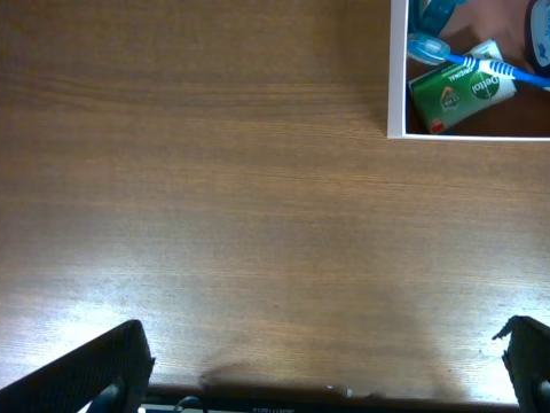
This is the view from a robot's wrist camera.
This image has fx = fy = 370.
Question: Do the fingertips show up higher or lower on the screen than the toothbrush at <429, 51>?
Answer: lower

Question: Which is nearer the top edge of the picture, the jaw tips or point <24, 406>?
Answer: the jaw tips

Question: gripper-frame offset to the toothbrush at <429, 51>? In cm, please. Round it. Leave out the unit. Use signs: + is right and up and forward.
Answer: [8, 5, 28]

